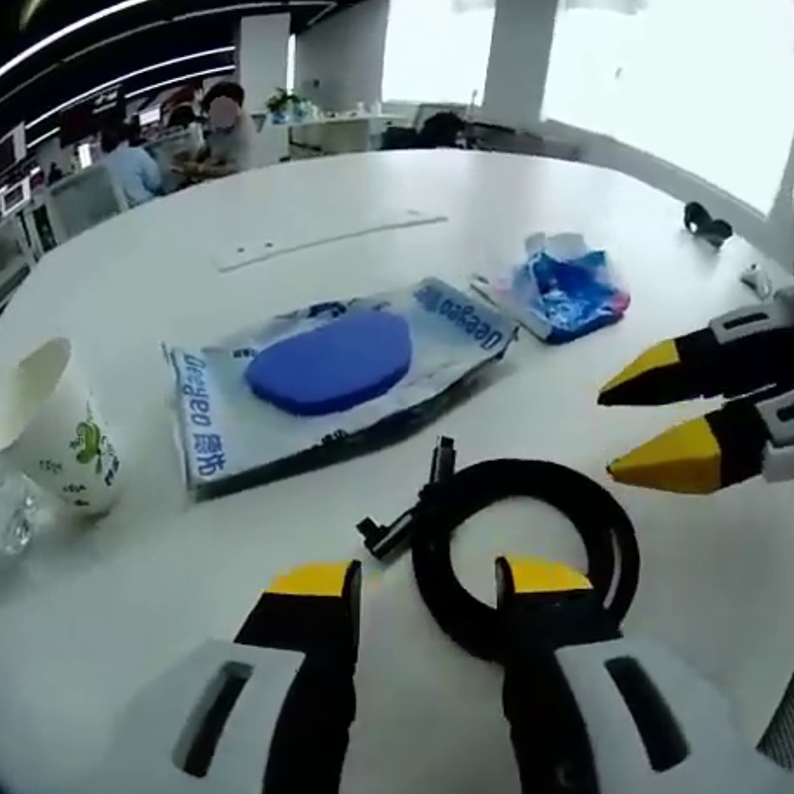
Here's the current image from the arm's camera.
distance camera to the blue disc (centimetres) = 21.7
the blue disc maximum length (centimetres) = 10.2
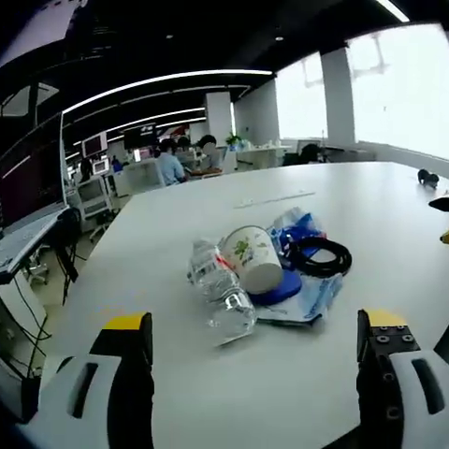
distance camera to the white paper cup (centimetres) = 25.0
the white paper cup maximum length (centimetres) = 9.8
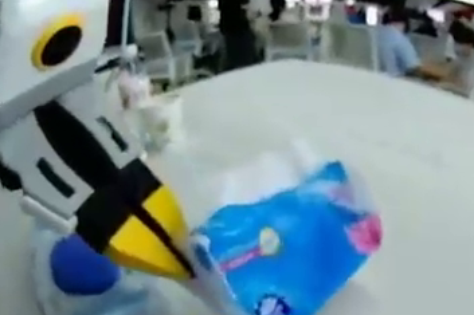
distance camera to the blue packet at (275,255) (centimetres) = 15.2
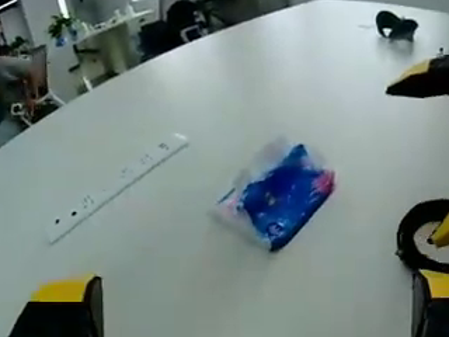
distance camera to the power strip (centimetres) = 51.9
